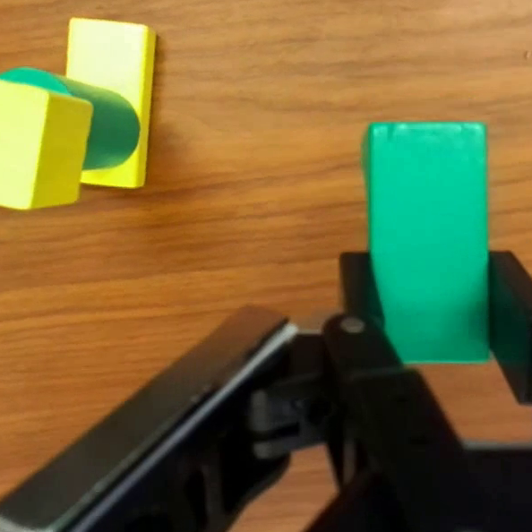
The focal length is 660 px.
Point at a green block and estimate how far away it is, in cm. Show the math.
Pixel: (429, 235)
Edges: (424, 122), (430, 362)
Apparent size = sqrt((430 - 424)^2 + (362 - 122)^2) = 240 px
Actual size ≈ 5.8 cm
Distance from the camera = focal length * actual size / apparent size = 660 * 5.8 / 240 = 15.9 cm
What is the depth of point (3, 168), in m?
0.153
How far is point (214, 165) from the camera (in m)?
0.253
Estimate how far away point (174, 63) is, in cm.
25.0
